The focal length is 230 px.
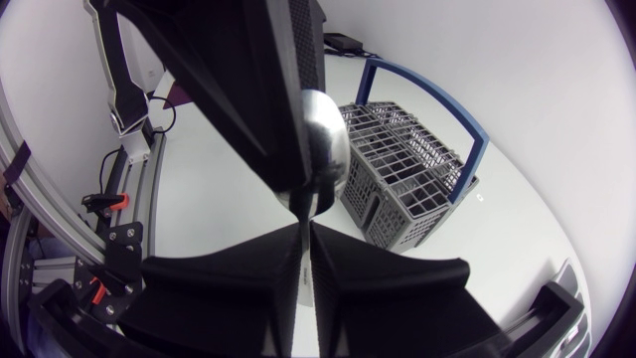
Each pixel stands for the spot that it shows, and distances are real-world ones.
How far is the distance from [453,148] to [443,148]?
258 mm

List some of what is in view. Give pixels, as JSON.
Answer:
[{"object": "metal spoon", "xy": [323, 149]}]

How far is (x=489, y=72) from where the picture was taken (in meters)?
0.477

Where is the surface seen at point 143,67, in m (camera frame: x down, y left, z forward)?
(-1.234, 2.031, 2.025)

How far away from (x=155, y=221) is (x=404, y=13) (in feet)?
3.434

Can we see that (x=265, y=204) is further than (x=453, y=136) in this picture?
No

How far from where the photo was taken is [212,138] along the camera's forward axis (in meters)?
0.482

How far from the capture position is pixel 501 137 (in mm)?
505

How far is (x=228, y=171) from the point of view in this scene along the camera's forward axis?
1.347 feet

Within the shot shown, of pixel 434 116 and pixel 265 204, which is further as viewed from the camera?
pixel 434 116

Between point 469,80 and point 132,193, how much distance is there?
3.062 feet

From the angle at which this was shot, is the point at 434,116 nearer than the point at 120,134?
No

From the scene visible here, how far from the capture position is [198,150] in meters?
0.452

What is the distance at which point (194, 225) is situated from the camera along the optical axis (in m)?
0.323

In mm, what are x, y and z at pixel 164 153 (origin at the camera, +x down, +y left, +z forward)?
(-32, 329, 440)

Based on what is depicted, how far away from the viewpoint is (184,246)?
29.5cm

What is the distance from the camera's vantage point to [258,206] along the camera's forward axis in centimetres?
35.8

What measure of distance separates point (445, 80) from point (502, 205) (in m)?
0.497
